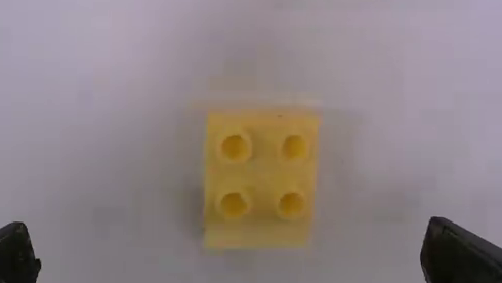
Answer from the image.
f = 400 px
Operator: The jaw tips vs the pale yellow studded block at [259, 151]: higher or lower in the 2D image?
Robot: lower
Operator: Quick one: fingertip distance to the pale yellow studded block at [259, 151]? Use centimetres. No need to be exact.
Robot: 3
